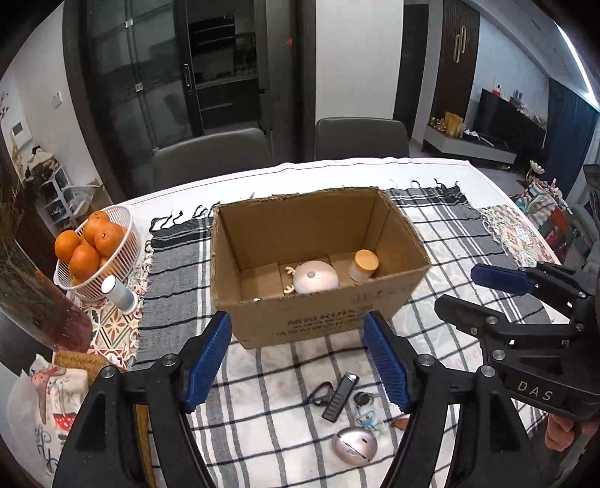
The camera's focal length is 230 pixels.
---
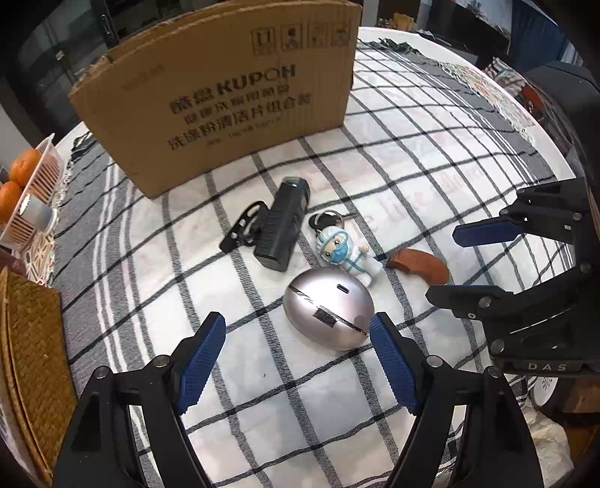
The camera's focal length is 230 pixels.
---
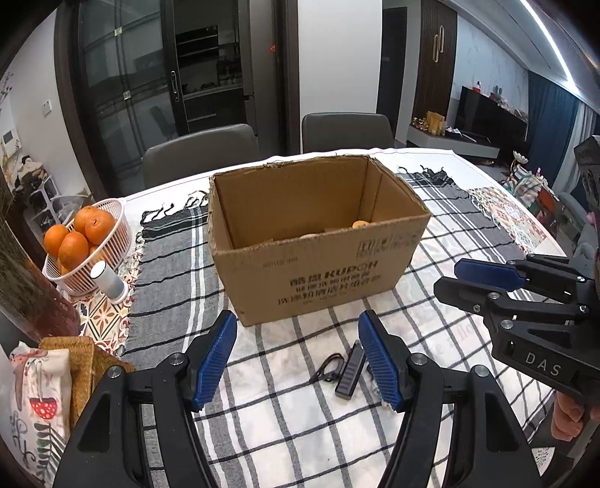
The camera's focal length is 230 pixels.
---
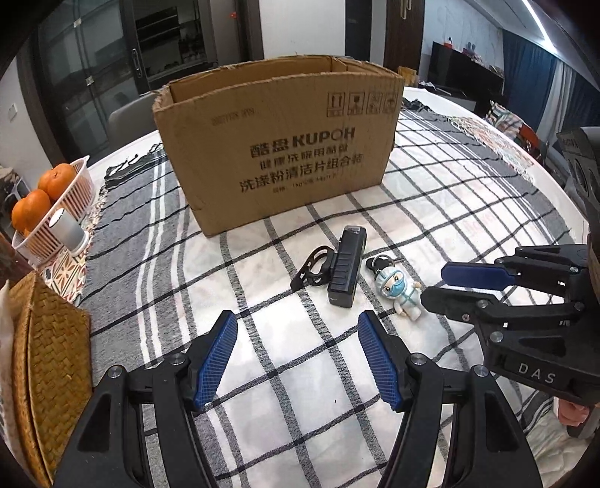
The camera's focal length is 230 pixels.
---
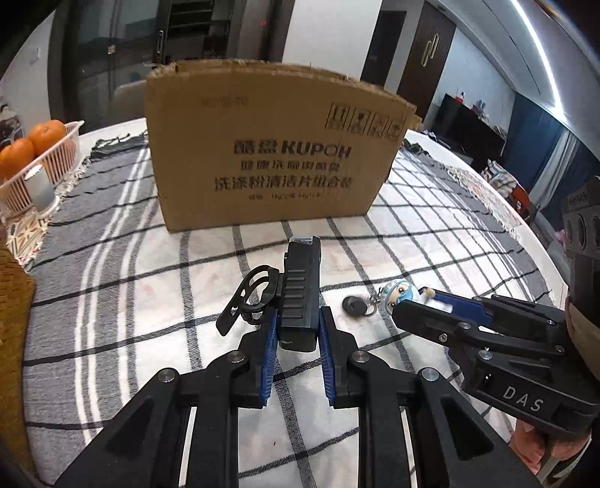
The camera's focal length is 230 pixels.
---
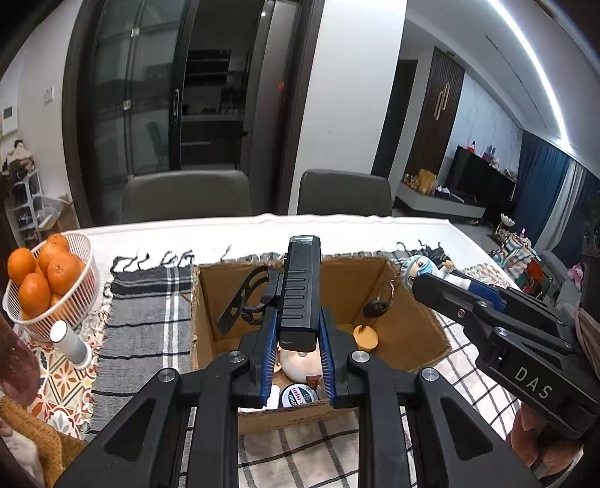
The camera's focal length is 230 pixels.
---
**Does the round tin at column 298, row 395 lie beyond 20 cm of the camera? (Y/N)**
Y

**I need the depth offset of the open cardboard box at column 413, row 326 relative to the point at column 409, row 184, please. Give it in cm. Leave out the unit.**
-224.7

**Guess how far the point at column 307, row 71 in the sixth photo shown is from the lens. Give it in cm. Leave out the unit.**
100.5

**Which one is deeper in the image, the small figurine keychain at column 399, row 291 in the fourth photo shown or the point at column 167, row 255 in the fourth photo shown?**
point at column 167, row 255 in the fourth photo shown

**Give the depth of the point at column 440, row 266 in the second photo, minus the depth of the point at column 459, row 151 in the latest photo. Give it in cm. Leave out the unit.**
-222.1

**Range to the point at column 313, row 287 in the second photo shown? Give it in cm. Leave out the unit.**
14.2

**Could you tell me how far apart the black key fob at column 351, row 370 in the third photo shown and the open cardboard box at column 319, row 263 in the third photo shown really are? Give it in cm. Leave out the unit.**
12.5

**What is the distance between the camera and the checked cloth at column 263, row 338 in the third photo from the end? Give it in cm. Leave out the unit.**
17.6

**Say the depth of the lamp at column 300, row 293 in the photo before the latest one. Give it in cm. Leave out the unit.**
11.6

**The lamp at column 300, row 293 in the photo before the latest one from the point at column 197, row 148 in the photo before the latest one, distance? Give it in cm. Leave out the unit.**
12.8

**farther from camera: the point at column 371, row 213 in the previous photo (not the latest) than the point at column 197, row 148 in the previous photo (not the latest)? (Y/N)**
Y

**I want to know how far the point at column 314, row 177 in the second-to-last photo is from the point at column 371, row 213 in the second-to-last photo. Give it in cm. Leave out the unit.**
11.5

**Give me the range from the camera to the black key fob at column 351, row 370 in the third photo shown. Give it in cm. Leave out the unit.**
22.8

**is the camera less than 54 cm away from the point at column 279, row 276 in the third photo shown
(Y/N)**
Y

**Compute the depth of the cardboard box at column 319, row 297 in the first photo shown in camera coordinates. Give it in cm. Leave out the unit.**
21.0

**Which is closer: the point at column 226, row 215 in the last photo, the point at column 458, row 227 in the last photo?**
point at column 226, row 215 in the last photo

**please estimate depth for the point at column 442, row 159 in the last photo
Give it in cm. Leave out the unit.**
248.4

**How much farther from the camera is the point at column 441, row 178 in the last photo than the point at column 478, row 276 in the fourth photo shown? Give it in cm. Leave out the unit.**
257.1

